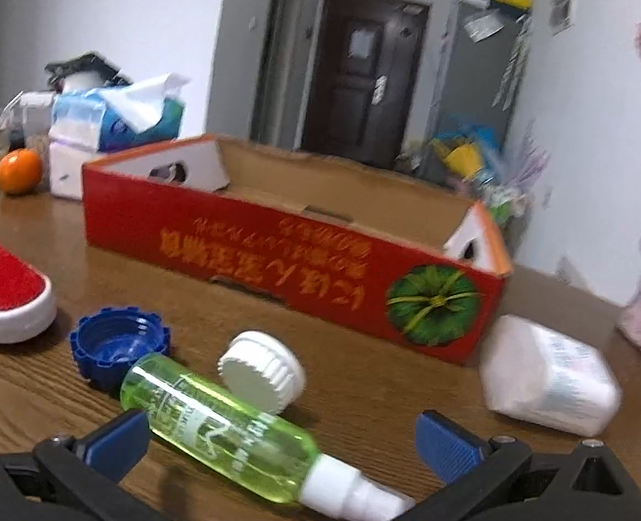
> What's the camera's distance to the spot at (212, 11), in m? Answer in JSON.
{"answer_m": 2.282}
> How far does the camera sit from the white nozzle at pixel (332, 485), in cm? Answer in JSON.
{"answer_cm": 13.2}
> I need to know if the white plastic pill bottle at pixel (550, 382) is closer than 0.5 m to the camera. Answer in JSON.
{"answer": true}
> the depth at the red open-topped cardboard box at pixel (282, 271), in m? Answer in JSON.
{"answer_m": 0.271}
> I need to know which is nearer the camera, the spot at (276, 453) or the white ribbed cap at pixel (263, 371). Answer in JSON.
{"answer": "spot at (276, 453)"}
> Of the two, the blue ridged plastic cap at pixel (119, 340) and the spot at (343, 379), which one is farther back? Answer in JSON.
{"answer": "spot at (343, 379)"}
